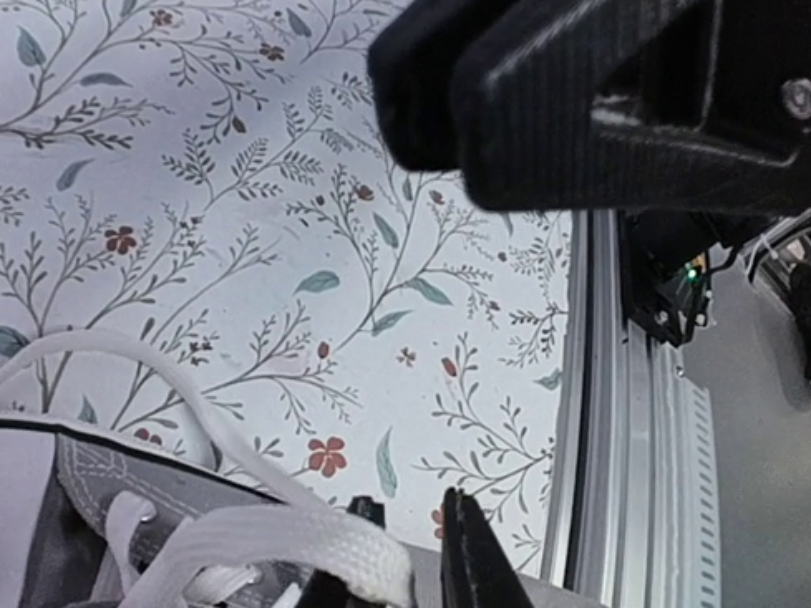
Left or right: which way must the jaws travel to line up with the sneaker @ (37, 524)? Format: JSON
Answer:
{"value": "left"}
